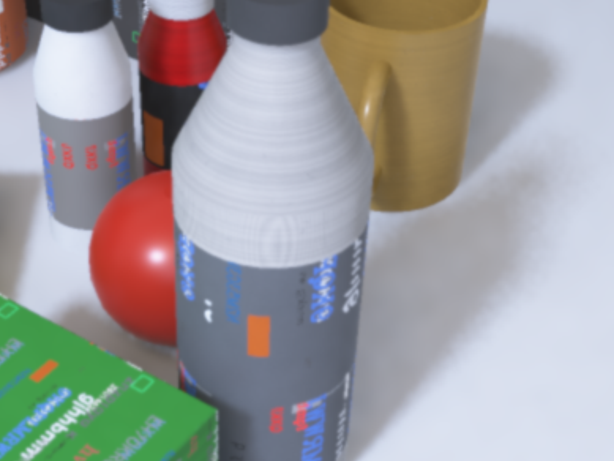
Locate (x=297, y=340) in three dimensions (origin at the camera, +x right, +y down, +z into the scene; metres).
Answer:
(-0.003, 0.036, 0.397)

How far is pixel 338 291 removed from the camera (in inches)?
15.51

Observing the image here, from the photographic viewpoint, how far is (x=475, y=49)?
56.4 centimetres

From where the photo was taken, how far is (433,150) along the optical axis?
1.904 ft

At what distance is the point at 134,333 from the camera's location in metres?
0.496

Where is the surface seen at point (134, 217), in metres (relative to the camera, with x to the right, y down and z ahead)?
(-0.068, -0.005, 0.481)

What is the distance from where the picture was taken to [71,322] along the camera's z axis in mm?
526

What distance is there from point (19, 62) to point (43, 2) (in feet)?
0.679

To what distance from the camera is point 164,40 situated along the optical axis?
55.1 centimetres

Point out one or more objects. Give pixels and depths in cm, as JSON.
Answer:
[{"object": "mug", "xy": [408, 68], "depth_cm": 54.7}, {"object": "bottle", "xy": [175, 56], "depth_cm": 55.2}, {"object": "box", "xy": [16, 449], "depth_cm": 37.5}]

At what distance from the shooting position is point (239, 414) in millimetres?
418

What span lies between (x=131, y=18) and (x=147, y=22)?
5.14 inches

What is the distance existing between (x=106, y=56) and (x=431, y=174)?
172 mm

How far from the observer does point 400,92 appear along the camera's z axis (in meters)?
0.555
